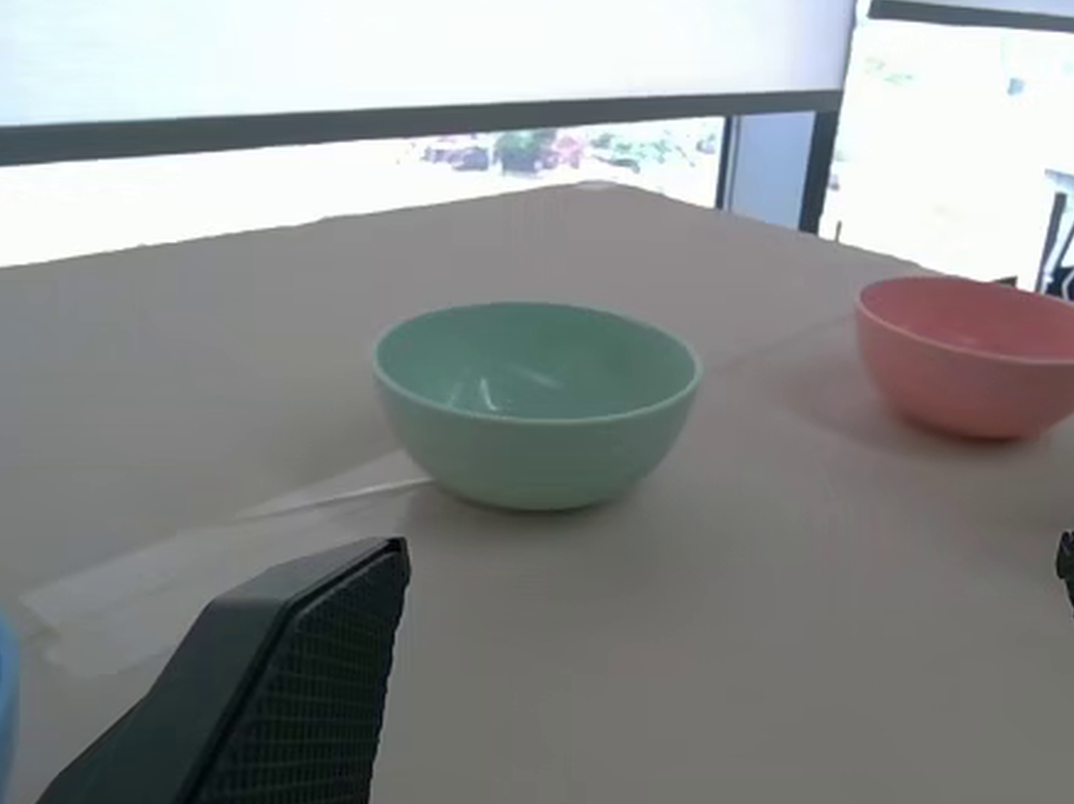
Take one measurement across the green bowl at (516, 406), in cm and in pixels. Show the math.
Real span ≈ 12.1 cm
Opposite edges: (383, 406), (690, 406)
Apparent span = 690 − 383 = 307 px
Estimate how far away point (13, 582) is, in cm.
33.8
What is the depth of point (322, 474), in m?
0.420
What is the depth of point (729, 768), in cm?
27.6
